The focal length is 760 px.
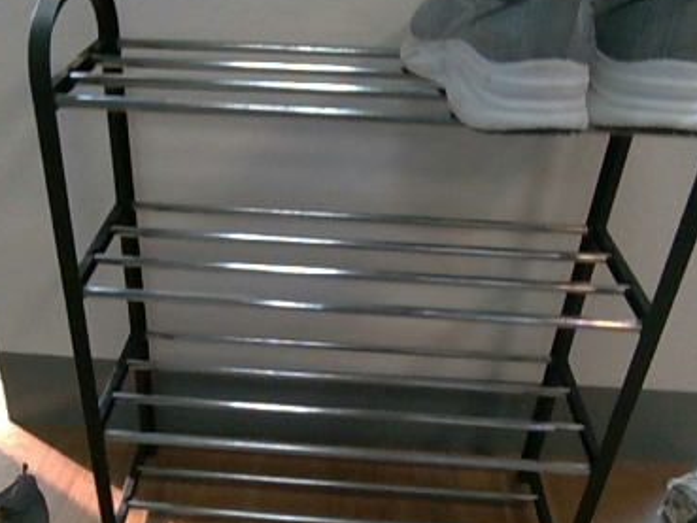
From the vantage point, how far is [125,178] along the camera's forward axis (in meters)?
0.72

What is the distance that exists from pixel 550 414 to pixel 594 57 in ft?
1.66

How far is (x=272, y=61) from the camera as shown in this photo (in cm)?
67.1

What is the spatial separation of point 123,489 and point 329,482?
23.8cm

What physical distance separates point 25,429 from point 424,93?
0.70 meters

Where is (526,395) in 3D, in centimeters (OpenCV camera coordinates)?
(20.6, 15.7, 88.8)

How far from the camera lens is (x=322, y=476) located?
880mm

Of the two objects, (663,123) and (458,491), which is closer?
(663,123)

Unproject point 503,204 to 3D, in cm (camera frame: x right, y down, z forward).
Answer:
(15.0, -5.3, 76.3)

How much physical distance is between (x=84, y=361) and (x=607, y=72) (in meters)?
0.46

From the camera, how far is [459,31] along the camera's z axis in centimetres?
50.6

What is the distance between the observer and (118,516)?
79.2 cm

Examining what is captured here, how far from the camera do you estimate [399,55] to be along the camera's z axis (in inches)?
24.59

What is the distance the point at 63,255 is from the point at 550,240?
0.48m

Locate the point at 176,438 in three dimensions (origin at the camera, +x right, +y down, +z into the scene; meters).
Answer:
(-0.195, 0.201, 0.829)

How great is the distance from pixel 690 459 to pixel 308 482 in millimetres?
487

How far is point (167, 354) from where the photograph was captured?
853 mm

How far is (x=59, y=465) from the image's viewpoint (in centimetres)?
88.8

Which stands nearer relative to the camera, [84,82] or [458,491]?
[84,82]

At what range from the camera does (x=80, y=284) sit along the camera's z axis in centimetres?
59.4
